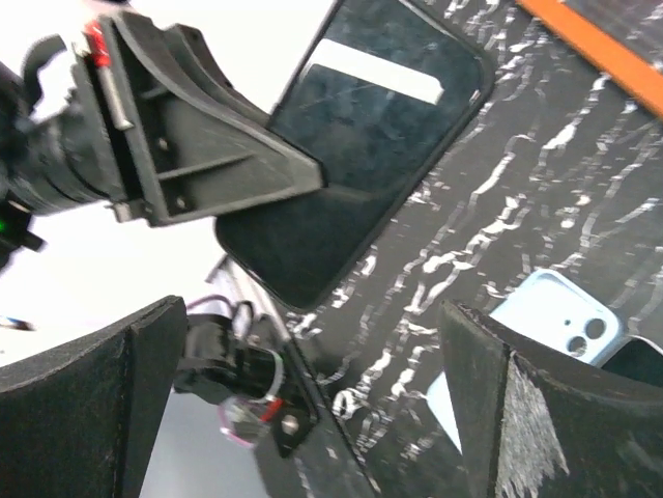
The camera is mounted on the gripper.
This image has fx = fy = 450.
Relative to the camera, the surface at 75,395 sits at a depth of 0.083m.
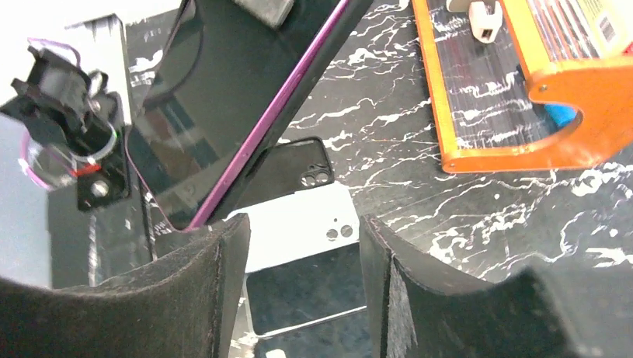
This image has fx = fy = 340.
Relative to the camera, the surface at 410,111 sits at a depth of 0.466m.
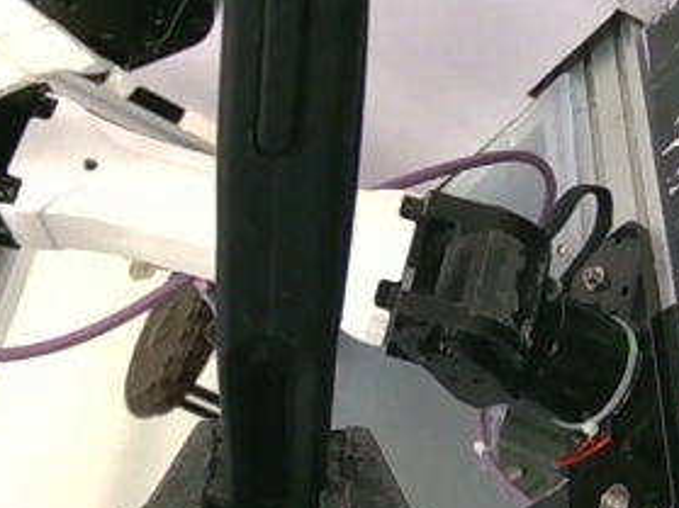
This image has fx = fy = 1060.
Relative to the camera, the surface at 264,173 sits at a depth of 0.093m.
